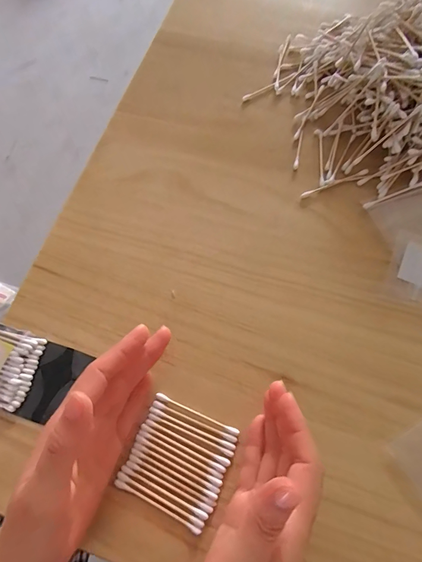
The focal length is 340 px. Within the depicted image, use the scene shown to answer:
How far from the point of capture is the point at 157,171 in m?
0.34

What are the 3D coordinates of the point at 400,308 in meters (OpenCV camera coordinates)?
(0.158, 0.023, 0.283)

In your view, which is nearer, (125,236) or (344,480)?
(344,480)

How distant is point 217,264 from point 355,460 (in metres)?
0.18

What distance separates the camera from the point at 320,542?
0.23m

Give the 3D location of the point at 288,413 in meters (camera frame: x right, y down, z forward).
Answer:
(0.049, 0.083, 0.212)

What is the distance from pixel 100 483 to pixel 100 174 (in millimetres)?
266

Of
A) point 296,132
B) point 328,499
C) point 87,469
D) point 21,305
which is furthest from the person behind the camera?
point 296,132

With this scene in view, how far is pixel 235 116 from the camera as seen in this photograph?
35.7cm

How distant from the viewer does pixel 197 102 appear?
0.36 meters

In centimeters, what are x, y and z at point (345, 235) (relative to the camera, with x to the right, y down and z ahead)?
(12.2, -4.1, 30.7)

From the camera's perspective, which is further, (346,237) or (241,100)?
(241,100)

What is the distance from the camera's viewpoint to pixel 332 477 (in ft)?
0.79

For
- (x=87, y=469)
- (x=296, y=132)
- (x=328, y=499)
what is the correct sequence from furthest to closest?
(x=296, y=132) → (x=328, y=499) → (x=87, y=469)

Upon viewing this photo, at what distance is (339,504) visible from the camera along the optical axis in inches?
9.29

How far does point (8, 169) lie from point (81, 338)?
0.87m

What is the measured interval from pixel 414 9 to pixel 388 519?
442mm

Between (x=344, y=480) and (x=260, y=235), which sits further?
(x=260, y=235)

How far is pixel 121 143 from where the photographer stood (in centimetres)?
34.4

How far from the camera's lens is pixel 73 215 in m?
0.32

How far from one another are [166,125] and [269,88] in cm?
12.0

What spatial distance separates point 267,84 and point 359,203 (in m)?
0.17

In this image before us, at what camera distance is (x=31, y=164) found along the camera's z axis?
94.8cm
